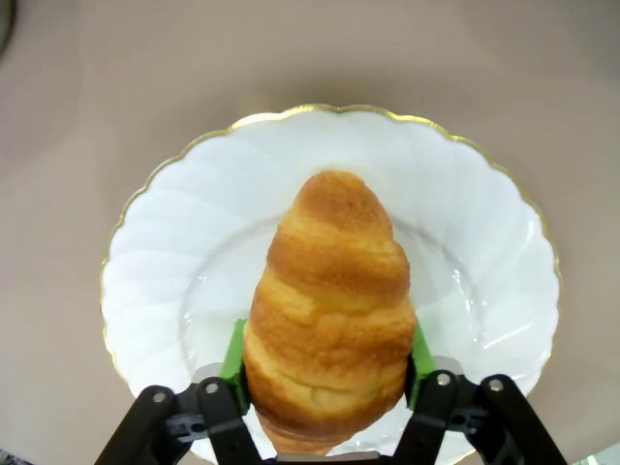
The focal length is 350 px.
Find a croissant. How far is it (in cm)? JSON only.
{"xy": [330, 328], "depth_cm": 9.9}
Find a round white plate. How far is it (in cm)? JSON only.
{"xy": [184, 263], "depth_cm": 13.4}
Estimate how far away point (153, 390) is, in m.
0.096
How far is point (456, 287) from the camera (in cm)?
13.1
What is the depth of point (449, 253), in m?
0.125
